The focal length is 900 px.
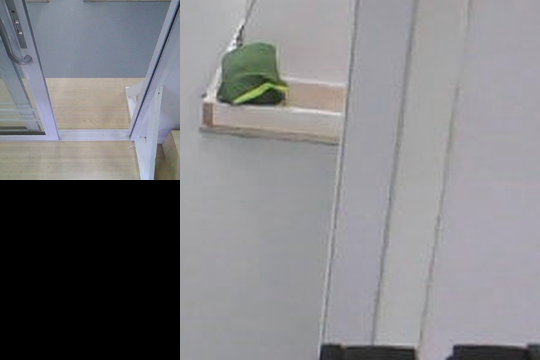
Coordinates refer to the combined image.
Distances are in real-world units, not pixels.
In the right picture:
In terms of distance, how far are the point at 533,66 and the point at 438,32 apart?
2.40 inches

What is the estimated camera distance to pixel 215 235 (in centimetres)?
287.3

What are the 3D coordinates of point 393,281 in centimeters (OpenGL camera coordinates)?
(2.1, -6.3, -56.5)

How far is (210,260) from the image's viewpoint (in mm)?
2703

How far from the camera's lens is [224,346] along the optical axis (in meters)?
2.317

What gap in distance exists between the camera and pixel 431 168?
1.765ft

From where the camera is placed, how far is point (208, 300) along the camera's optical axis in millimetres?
2501

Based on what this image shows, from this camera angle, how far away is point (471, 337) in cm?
58.1

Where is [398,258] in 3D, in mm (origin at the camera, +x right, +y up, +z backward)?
(24, -49, -560)

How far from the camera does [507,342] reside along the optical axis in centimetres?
58.1

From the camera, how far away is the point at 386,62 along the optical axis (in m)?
0.514

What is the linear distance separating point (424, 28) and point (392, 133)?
0.217ft

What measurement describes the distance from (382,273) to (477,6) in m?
0.175

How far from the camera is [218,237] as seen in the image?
2.859 meters

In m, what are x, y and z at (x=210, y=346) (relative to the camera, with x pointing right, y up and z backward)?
(-0.373, -0.417, -2.308)
